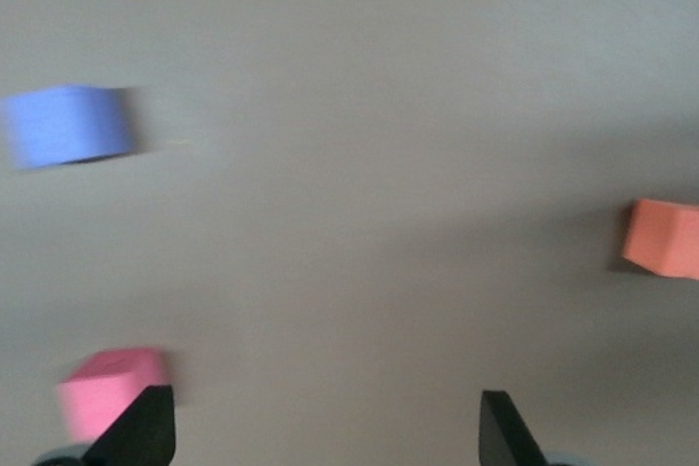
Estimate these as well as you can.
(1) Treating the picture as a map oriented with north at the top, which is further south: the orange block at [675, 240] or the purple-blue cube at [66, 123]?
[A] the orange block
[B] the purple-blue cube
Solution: A
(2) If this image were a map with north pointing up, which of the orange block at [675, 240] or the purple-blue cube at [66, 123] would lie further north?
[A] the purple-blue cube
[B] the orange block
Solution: A
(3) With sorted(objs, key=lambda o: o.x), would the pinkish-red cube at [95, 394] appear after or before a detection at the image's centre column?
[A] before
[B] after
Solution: A
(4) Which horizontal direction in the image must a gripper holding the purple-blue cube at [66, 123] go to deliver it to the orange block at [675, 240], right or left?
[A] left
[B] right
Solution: B
